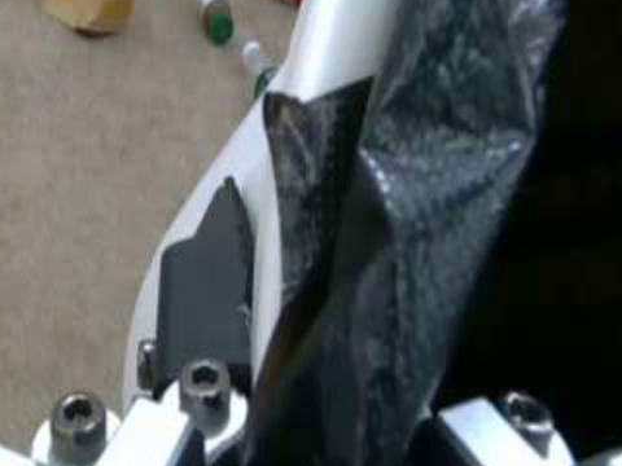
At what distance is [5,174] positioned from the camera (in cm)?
68.9

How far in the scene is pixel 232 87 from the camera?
3.195 ft

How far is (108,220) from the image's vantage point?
696mm

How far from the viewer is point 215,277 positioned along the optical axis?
0.386 feet

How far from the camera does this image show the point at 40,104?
0.79 metres

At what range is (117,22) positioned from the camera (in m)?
0.95

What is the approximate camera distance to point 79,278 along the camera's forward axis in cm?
62.6

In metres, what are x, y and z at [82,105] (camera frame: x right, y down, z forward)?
(-0.312, -0.132, 0.822)

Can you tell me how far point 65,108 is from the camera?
805 millimetres

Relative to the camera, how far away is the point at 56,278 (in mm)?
616
